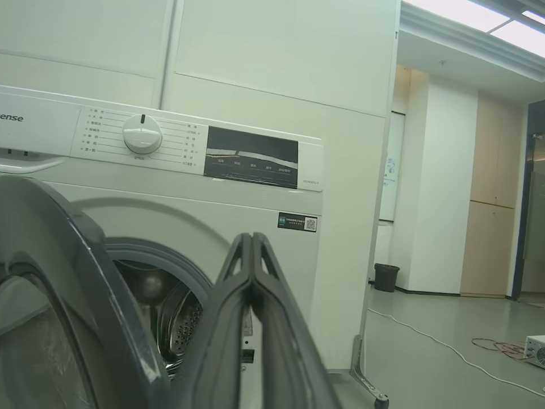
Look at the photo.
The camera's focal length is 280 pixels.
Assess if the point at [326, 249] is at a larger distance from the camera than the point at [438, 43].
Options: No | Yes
No
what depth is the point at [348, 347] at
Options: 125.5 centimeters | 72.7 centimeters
125.5 centimeters
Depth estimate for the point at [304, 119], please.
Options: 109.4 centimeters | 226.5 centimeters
109.4 centimeters
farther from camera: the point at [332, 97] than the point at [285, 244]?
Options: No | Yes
Yes
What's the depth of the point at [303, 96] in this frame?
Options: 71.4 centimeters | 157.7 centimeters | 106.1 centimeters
106.1 centimeters
